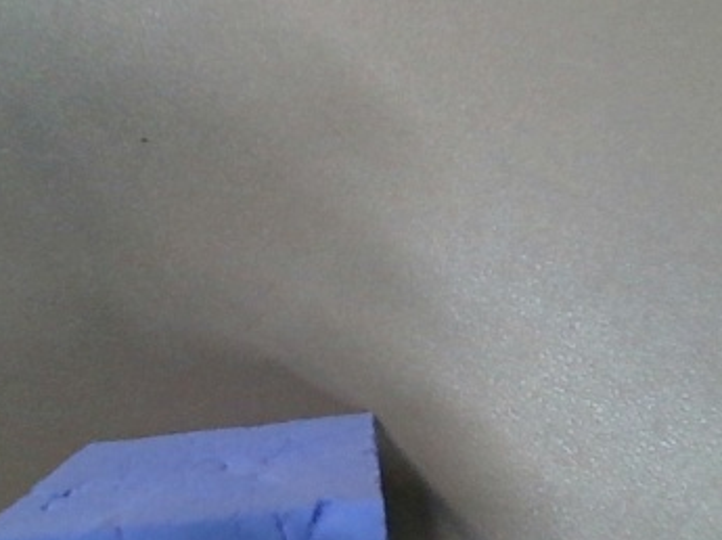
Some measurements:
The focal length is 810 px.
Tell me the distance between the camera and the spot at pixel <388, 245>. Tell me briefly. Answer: 6.7 in from the camera.
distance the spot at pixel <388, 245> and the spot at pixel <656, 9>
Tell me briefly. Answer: Straight line: 2.9 in.
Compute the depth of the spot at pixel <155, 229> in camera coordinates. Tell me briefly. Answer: Close to 6.7 in.
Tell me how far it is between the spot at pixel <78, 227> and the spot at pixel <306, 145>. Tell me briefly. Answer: About 2.0 in apart.
